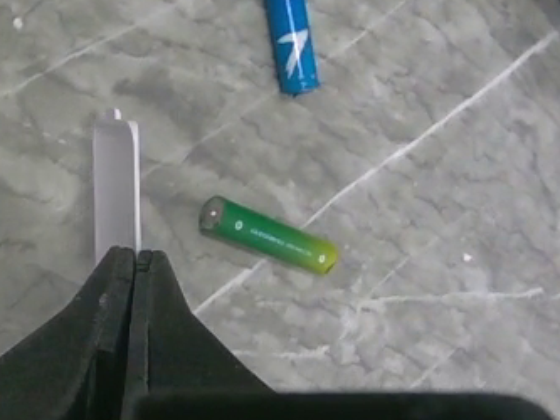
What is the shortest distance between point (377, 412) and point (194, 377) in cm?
5.0

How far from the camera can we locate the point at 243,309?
0.686 feet

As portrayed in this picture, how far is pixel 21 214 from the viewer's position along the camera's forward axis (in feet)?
0.541

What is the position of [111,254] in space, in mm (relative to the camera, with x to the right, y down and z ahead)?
(-32, 8, 135)

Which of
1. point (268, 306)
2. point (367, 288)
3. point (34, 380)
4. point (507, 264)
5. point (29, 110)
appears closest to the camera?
point (34, 380)

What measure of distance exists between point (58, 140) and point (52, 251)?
0.027 m

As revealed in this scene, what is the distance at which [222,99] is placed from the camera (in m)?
0.196

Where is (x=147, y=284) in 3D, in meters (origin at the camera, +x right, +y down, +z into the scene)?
(-0.022, 0.012, 0.117)

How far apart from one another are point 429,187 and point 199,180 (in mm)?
90

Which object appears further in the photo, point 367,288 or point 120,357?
point 367,288

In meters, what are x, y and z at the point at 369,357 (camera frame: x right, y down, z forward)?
(0.027, 0.046, 0.242)

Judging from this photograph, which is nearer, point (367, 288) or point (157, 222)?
point (157, 222)

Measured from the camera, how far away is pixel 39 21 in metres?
0.162

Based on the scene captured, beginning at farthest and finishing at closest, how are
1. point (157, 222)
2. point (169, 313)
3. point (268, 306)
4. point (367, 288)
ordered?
point (367, 288)
point (268, 306)
point (157, 222)
point (169, 313)

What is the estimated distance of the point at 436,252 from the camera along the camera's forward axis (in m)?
0.256

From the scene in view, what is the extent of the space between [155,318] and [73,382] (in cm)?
2.5

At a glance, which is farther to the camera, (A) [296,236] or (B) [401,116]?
(B) [401,116]

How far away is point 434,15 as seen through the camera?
243 mm

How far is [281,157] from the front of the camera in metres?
0.211

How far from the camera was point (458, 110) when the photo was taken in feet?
0.837

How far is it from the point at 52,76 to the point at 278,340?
102 mm

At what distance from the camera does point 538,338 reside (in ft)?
0.978

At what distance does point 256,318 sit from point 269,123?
0.056m
